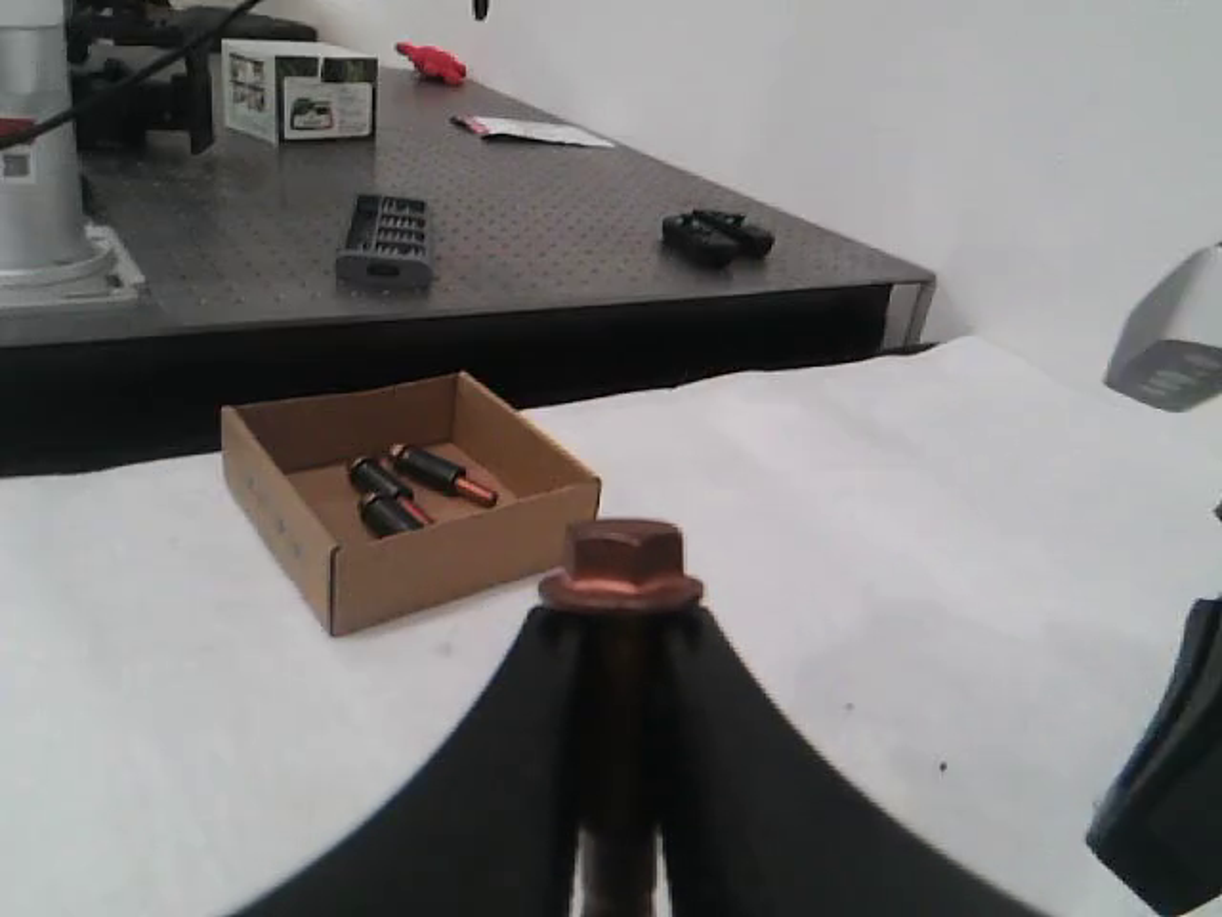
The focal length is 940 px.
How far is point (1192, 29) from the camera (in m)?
0.726
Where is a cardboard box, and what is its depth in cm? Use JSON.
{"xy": [291, 449], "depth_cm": 51.8}
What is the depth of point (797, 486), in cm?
61.5
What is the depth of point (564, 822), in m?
0.087
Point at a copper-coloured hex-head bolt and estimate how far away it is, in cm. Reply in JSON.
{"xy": [621, 562], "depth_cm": 10.9}
